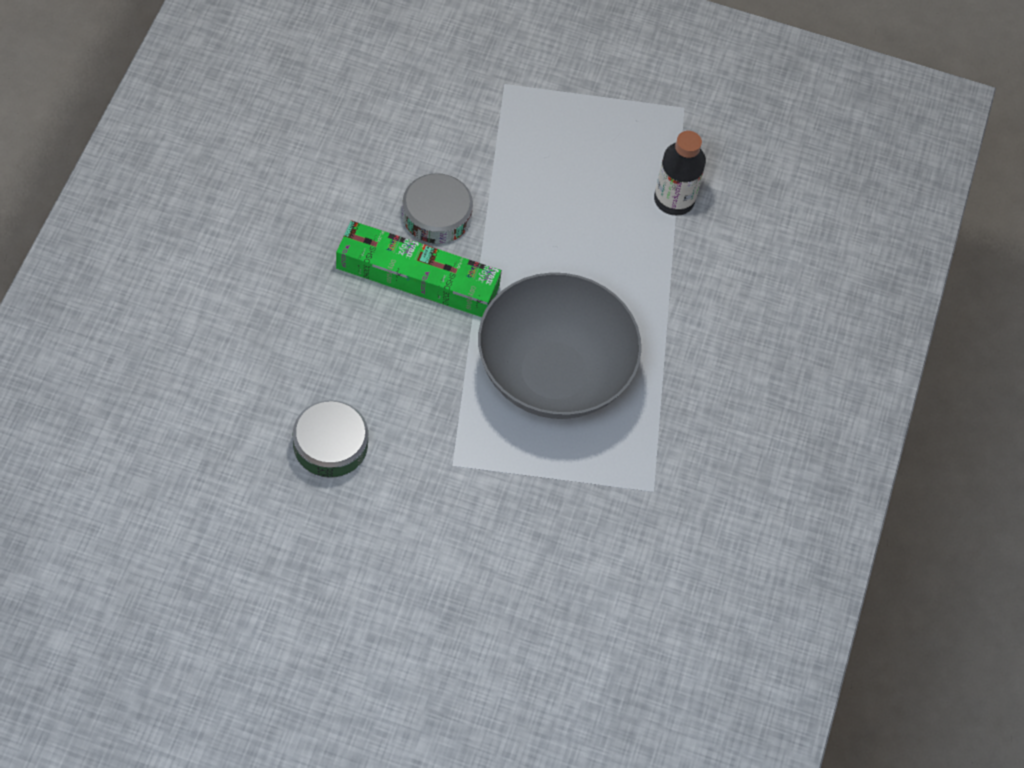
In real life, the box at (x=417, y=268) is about 0.20 m long.
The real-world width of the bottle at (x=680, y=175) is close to 0.05 m.
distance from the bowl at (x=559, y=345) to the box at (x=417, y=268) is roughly 0.19 m
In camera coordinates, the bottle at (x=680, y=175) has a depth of 2.41 m.
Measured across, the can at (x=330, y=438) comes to 0.08 m.
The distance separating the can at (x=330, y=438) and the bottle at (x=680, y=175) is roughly 0.53 m.
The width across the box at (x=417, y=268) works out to 0.06 m.
